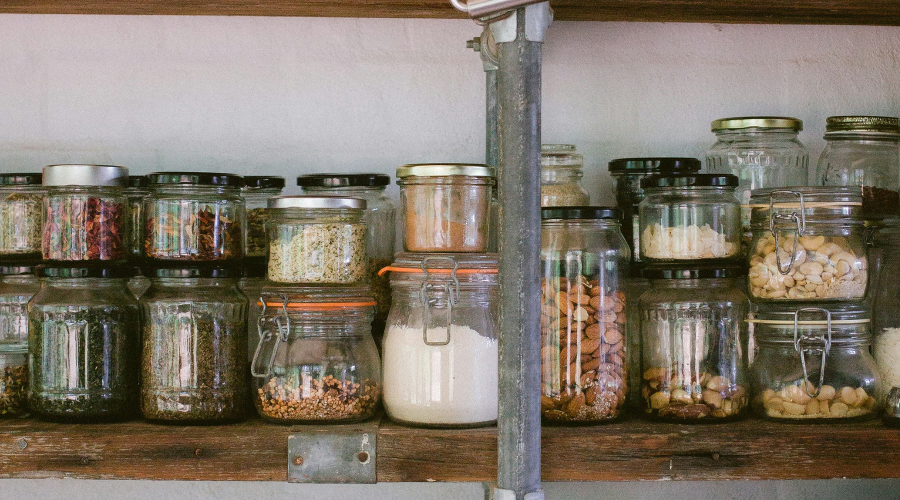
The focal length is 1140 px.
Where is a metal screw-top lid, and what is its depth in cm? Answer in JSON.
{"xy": [445, 170], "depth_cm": 93.5}
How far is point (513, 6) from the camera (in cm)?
83.8
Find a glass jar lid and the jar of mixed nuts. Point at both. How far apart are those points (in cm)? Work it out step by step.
Glass jar lid: at (316, 202), depth ≈ 92.5 cm
Jar of mixed nuts: at (582, 315), depth ≈ 93.5 cm
Offset across the image ≈ 23.6 cm
Depth offset = 93.5 - 92.5 = 1.0 cm
Straight-line distance = sqrt(offset across the image^2 + depth offset^2) = sqrt(23.6^2 + 1.0^2) = 23.6 cm
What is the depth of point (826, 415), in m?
0.94
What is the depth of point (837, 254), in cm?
94.2
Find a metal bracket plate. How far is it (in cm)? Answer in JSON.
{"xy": [332, 453], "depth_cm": 89.1}
